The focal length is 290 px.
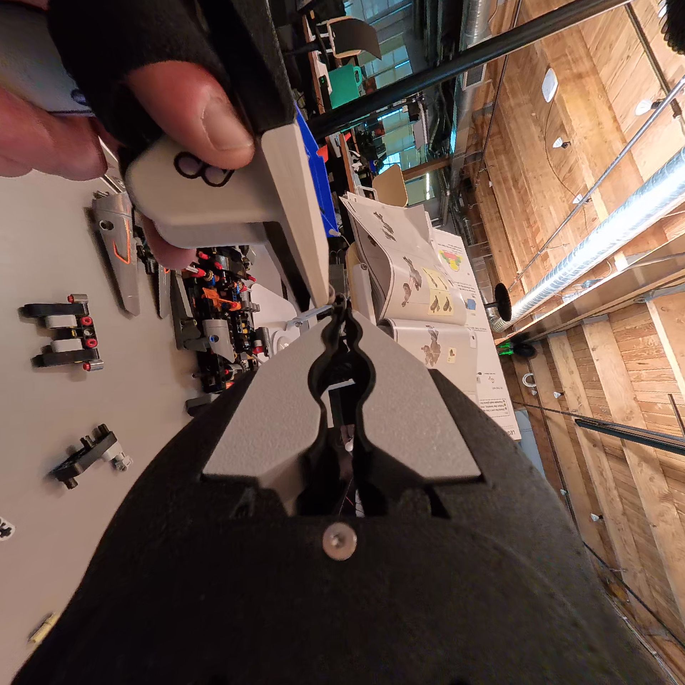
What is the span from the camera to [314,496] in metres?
0.496

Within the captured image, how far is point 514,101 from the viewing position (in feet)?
15.080

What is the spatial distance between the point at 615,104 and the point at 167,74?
4848 mm

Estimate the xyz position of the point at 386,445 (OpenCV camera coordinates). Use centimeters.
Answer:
(1.1, 2.5, 7.0)

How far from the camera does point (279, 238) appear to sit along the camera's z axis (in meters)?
0.140

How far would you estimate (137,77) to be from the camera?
7.9 centimetres

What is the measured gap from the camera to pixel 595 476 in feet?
14.937

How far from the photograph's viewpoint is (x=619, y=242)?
2.390 m

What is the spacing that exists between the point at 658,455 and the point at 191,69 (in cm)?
538.7

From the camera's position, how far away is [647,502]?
3.497 m

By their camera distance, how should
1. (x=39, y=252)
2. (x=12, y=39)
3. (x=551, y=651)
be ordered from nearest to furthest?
(x=551, y=651) → (x=12, y=39) → (x=39, y=252)

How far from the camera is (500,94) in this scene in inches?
190.42

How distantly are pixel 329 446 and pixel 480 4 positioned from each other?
19.499ft

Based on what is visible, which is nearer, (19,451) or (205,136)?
(205,136)

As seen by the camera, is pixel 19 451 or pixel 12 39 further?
pixel 19 451

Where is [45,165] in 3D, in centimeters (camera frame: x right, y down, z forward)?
(-11.3, -6.7, 10.9)

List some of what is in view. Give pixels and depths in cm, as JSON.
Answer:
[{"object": "open instruction booklet", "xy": [411, 282], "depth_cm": 43.0}]

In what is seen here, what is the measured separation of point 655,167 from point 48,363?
14.408 ft
